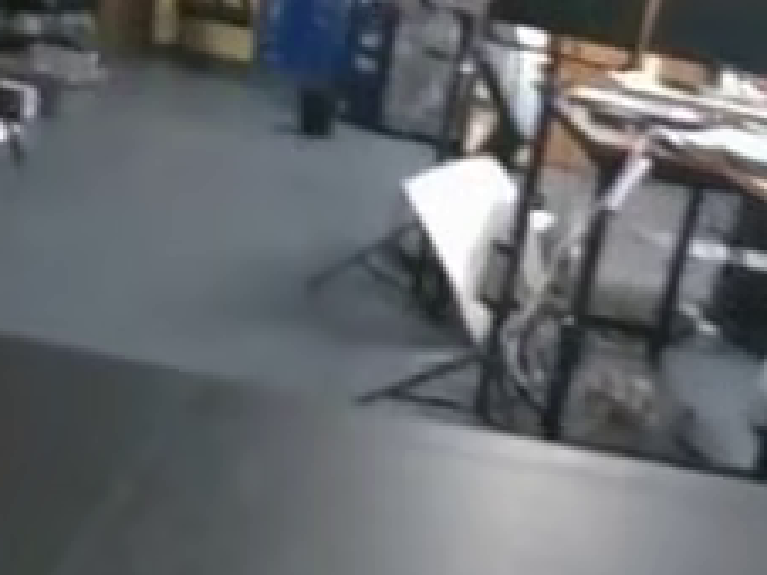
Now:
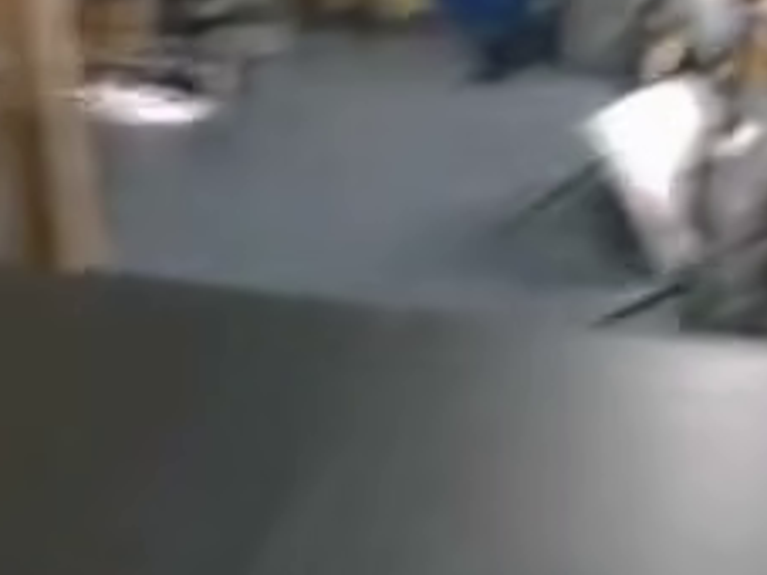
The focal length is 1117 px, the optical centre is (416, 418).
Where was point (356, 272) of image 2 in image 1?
[154, 313]
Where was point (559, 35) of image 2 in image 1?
[381, 96]
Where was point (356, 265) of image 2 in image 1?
[154, 306]
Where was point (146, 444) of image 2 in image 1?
out of view
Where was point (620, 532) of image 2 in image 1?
out of view
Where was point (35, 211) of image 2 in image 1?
out of view
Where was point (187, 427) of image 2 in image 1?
out of view
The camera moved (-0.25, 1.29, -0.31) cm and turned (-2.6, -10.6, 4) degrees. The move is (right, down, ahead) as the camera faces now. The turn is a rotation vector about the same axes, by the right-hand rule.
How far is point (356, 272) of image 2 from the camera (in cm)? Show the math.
In image 1: (154, 313)
Lens distortion: small
Corrected for the turn = (154, 313) rotated by (2.6, 10.6, -4) degrees = (356, 276)
Parallax in y = 276 - 272 = 4 px, too small to triangulate
Estimated depth ≈ 308.5 cm
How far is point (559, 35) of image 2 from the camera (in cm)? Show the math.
In image 1: (381, 96)
Lens distortion: small
Corrected for the turn = (381, 96) rotated by (2.6, 10.6, -4) degrees = (565, 33)
Parallax in x = 565 - 559 = 6 px, too small to triangulate
Estimated depth ≈ 618.0 cm
